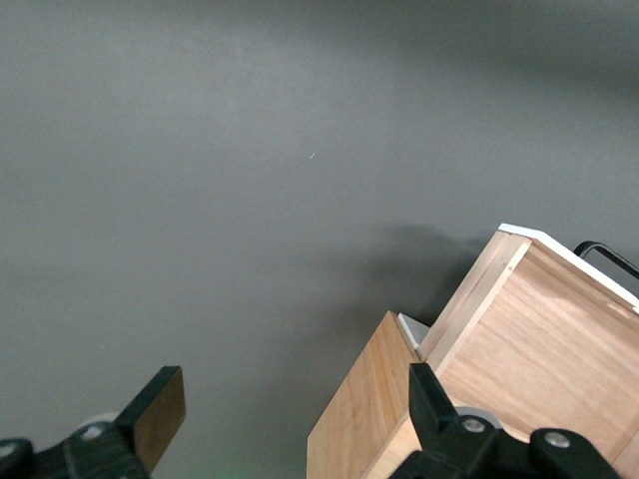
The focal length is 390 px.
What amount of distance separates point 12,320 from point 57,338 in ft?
0.228

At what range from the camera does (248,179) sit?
542 millimetres

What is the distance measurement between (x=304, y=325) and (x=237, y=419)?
0.649 feet

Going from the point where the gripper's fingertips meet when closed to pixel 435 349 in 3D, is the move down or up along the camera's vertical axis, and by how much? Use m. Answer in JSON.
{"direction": "down", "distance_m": 0.057}

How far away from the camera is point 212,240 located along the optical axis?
560 mm

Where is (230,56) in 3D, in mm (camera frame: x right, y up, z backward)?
(-122, 247, -507)

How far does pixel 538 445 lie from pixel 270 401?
1.896 feet

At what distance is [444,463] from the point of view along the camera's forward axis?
0.084 m

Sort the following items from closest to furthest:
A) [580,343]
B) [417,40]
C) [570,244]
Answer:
[580,343]
[417,40]
[570,244]

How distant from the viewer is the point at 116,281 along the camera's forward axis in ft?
1.878

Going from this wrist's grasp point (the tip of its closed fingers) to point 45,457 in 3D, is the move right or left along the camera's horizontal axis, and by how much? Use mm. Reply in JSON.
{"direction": "left", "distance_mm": 64}

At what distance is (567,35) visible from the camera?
1.668 ft

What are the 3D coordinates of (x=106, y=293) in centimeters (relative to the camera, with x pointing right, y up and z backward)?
(-32.4, -7.5, -57.6)

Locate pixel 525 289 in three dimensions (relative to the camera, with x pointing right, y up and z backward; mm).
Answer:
(240, -54, -454)

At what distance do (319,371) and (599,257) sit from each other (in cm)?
46.0

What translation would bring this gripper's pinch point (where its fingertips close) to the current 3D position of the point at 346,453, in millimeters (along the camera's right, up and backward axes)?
(40, -192, -302)

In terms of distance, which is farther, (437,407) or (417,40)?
(417,40)

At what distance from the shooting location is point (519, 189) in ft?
1.810

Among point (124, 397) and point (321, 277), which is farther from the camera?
point (124, 397)

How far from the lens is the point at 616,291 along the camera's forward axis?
15.52 inches

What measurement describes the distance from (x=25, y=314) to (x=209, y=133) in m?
0.396

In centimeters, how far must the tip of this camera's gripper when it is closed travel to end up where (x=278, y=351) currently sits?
45.2

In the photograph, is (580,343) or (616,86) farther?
(616,86)

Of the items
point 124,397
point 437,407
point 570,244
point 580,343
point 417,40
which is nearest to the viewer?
point 437,407

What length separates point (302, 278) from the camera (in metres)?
0.575

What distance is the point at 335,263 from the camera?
571 mm

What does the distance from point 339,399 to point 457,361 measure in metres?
0.203
